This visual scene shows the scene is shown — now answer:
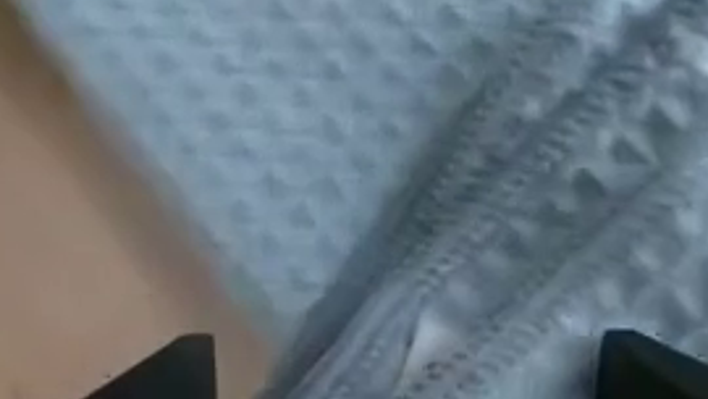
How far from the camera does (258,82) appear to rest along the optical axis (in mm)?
145

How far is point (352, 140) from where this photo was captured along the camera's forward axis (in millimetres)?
139

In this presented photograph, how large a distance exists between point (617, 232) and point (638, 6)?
0.112ft

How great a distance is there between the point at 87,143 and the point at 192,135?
3.2cm

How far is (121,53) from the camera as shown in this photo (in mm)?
154

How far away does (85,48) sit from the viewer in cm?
15.6

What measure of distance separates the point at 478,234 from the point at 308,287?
0.094ft

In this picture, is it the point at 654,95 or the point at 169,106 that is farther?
the point at 169,106

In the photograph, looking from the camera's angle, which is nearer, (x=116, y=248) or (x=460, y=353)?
(x=460, y=353)

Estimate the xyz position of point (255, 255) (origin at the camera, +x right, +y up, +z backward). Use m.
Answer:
(-0.016, -0.009, -0.139)

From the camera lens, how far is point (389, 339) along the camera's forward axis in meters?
0.125

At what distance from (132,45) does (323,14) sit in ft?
0.118

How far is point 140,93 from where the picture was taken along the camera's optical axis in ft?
0.496

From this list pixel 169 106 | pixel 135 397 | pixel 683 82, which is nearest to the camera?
pixel 135 397

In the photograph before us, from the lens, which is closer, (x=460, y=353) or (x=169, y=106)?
(x=460, y=353)

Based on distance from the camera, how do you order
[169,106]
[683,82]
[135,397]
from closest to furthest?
[135,397] → [683,82] → [169,106]

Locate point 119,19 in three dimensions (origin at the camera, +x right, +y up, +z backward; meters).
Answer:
(-0.043, 0.033, -0.155)

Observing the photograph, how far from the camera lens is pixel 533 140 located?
0.126 metres

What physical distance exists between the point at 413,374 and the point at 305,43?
58mm

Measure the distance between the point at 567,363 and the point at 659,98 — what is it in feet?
0.131

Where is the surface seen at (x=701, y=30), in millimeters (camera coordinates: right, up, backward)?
(50, 24, -124)

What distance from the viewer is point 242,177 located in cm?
14.3

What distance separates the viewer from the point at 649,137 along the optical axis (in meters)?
0.122
